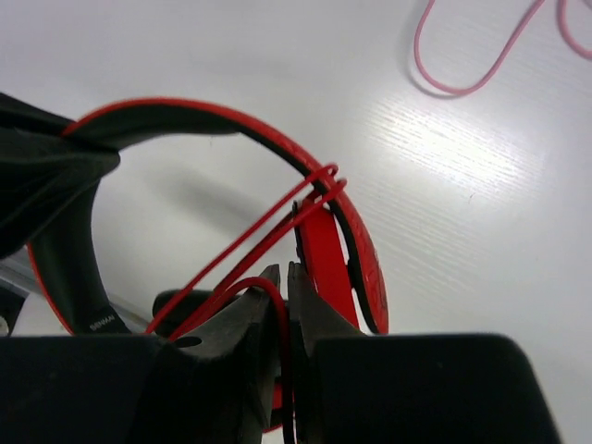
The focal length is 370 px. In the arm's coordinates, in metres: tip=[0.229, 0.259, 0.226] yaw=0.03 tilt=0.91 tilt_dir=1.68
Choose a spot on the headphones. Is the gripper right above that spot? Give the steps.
Headphones: pixel (60, 244)
Spot straight below the gripper: (314, 251)
Gap right in the picture ≈ -0.131 m
Gap up in the picture ≈ 0.012 m
Picture right, in the arm's axes = (cos(yaw), sin(yaw)) = (cos(0.03), sin(0.03)) = (1.000, 0.030)
Picture up, in the arm's axes = (-sin(yaw), cos(yaw)) = (-0.030, 1.000)
Move = gap right · picture right + gap up · picture up = -0.131 · (1.000, 0.030) + 0.012 · (-0.030, 1.000) = (-0.131, 0.008) m
Target = tip + move = (0.229, 0.259) + (-0.131, 0.008) = (0.098, 0.267) m
Length of the move = √((-0.131)² + 0.008²) = 0.131 m
Lined up (within 0.02 m)? 0.131 ≥ 0.02, so no
